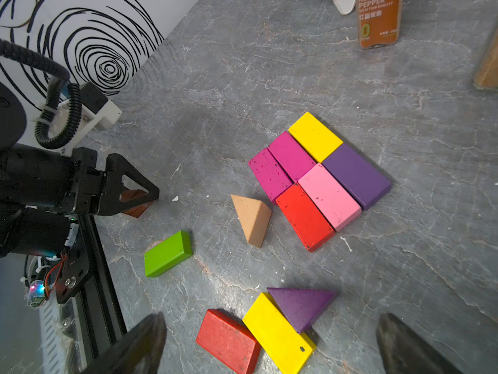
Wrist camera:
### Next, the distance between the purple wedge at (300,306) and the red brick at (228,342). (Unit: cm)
~7.9 centimeters.

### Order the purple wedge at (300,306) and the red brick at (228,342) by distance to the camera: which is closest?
The purple wedge.

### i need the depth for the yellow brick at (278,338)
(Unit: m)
~0.185 meters.

